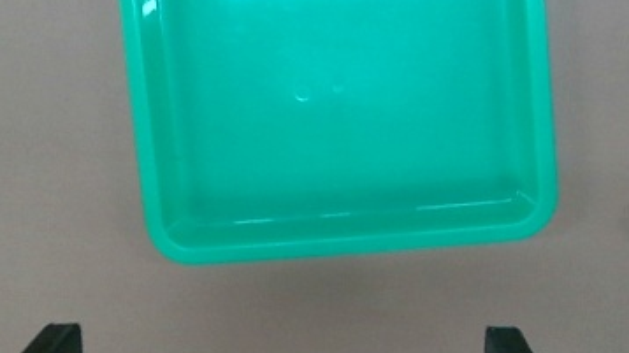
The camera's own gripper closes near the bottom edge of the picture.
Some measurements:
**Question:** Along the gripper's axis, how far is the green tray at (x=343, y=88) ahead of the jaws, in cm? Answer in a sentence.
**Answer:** The forward distance from the fingertips along the gripper's axis to the green tray is 40 cm.

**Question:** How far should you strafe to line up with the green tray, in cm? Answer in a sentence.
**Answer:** The TCP must translate sideways to align with the green tray, by 2 cm right.

